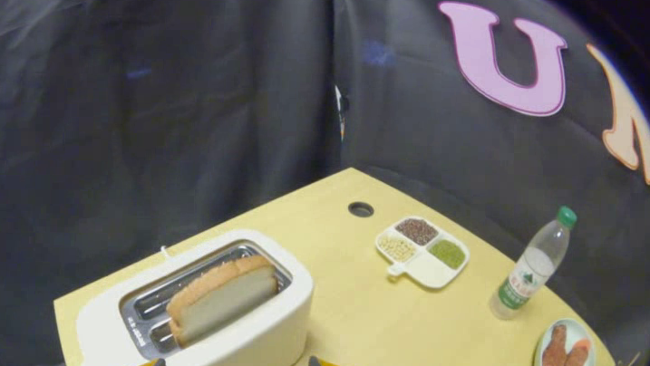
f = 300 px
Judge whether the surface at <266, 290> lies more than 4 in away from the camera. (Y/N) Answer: Y
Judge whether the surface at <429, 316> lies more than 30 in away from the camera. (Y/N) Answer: N
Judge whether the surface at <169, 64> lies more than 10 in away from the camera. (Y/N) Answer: Y
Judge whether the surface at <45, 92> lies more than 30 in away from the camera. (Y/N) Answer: N
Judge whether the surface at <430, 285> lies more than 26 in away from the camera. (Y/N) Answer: N
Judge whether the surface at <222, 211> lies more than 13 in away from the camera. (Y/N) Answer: Y
